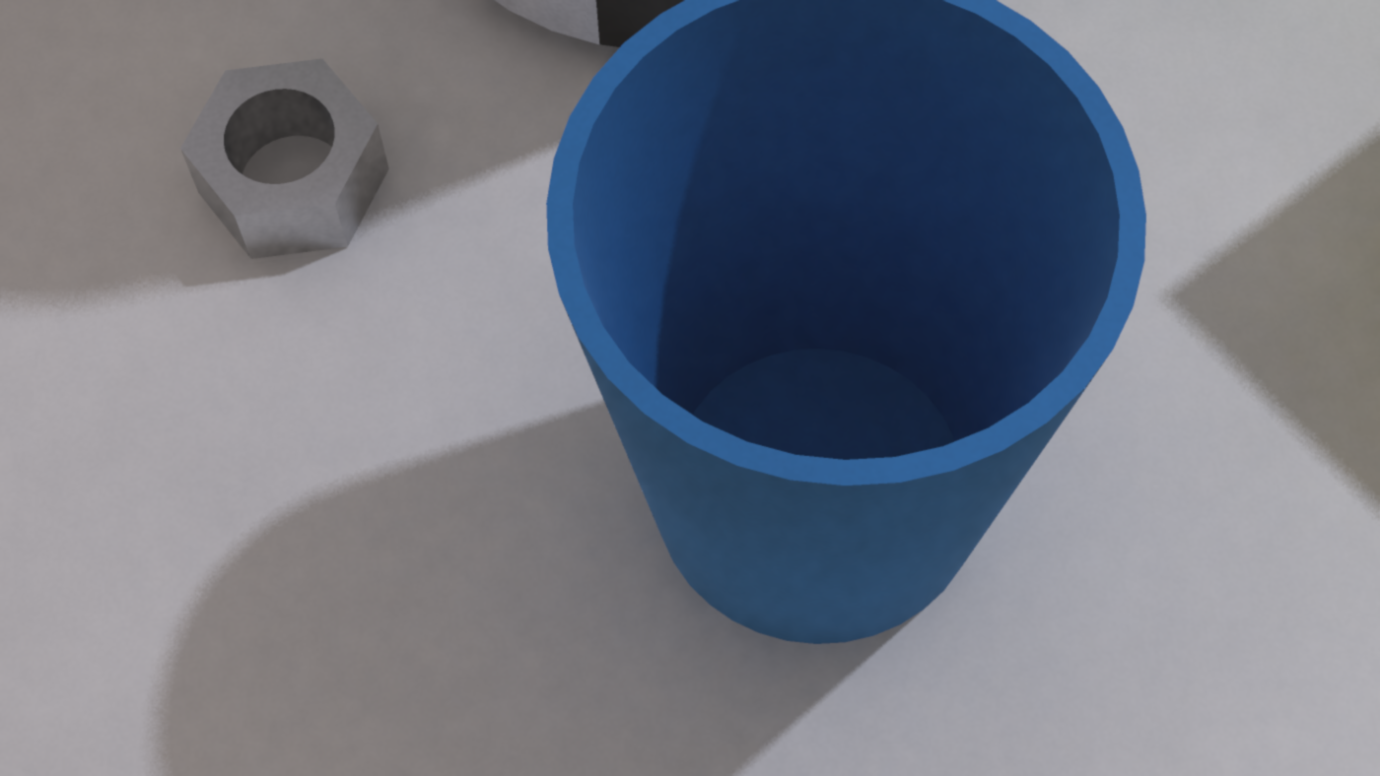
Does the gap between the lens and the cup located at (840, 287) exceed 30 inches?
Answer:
no
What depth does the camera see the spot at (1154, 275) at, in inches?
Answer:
Roughly 13.8 inches from the viewpoint.
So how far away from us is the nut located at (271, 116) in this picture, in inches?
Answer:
It's 14.0 inches away.
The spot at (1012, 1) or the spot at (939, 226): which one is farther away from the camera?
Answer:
The farther one is the spot at (1012, 1).
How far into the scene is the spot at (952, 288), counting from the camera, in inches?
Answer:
About 12.4 inches from the camera.
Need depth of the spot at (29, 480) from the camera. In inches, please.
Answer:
About 13.3 inches.
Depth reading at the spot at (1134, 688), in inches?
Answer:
I'd say 12.7 inches.
